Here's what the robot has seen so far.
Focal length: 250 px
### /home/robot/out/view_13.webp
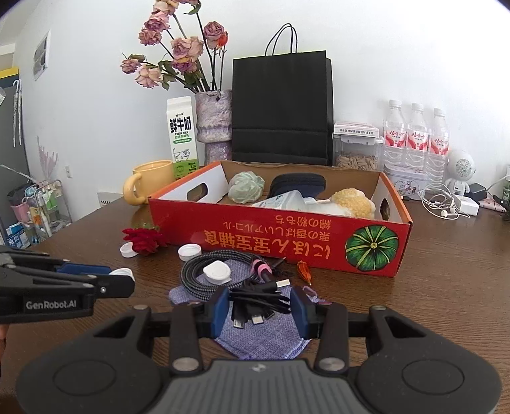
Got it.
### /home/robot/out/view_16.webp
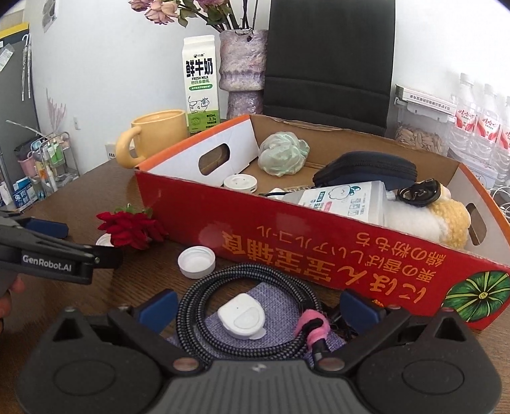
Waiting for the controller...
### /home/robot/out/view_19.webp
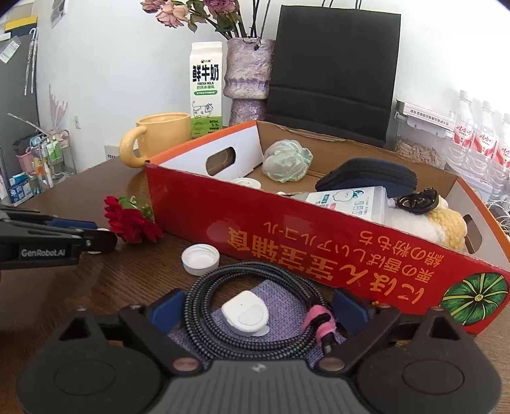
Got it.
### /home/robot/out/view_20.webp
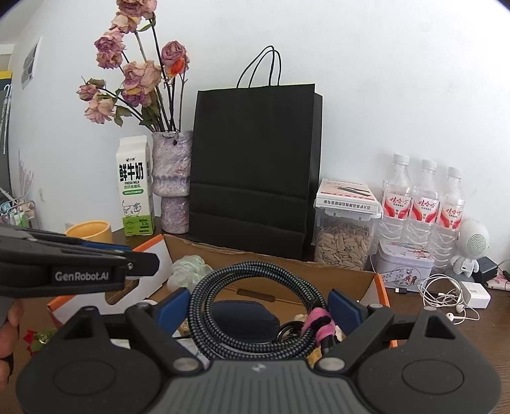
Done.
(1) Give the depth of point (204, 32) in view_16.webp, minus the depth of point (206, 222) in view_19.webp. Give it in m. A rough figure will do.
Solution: 0.39 m
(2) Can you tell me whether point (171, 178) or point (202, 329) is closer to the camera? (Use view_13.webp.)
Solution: point (202, 329)
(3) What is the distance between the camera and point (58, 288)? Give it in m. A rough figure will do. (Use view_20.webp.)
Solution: about 0.08 m
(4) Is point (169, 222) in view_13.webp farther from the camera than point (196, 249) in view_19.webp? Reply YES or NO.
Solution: YES
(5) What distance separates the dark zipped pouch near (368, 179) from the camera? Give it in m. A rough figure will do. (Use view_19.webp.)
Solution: about 0.18 m
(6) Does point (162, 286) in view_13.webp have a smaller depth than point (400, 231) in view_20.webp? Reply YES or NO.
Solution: YES
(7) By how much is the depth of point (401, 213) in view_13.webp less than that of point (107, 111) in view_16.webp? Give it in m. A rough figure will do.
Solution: 0.73 m
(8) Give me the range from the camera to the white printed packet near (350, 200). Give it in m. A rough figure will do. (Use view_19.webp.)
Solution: about 0.17 m
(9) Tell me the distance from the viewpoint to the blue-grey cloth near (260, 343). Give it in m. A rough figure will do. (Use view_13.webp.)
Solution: about 0.18 m
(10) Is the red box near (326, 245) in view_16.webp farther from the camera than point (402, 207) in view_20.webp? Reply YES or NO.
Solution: NO
